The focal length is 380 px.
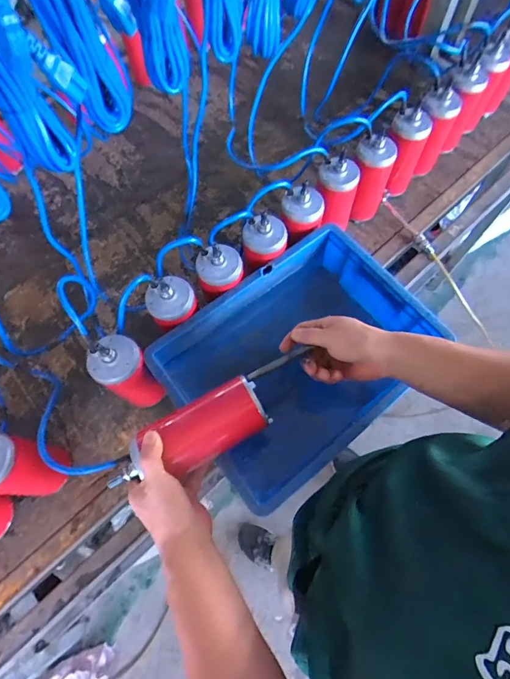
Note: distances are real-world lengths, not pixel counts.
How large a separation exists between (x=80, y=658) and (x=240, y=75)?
1774mm

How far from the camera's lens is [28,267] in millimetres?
826

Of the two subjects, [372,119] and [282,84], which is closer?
[372,119]

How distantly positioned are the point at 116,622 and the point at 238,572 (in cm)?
42.6

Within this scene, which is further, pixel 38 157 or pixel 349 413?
pixel 349 413

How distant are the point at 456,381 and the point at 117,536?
570 millimetres

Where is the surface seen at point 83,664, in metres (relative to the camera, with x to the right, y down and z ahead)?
(-0.513, 0.969, 1.176)

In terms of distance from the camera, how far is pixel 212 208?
88.9 centimetres

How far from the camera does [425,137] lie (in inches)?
29.17

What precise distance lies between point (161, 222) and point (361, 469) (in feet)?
2.188

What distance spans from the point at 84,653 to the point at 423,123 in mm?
1682

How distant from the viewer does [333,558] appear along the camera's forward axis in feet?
1.316

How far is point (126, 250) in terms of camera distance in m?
0.835

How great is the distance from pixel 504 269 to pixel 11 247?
6.003ft

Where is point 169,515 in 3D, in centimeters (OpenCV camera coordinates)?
(-9.3, 19.2, 42.3)

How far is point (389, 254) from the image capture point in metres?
0.806

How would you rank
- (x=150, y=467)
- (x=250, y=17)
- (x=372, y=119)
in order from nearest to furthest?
(x=150, y=467) → (x=250, y=17) → (x=372, y=119)

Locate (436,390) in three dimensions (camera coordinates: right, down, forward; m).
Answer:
(0.228, 0.064, 0.477)

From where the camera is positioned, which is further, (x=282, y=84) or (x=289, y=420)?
(x=282, y=84)

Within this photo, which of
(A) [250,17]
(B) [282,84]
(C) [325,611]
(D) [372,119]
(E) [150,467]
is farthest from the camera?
(B) [282,84]

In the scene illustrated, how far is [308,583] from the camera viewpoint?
43.0cm

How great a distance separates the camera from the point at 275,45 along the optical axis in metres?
0.591

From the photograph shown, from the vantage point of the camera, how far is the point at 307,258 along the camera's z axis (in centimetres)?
68.1
